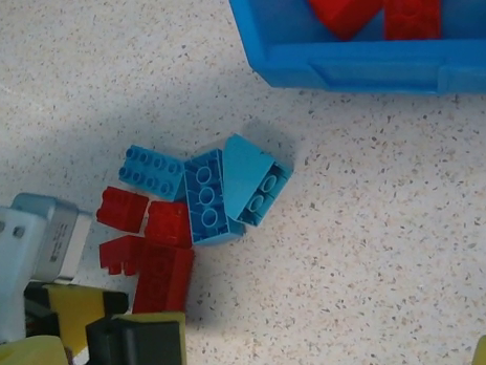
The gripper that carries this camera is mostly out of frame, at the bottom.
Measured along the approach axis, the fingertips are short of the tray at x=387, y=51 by 15.9 centimeters.
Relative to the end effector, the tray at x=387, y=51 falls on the right.
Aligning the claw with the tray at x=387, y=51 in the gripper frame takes 6.3 centimeters right and 4.9 centimeters up.
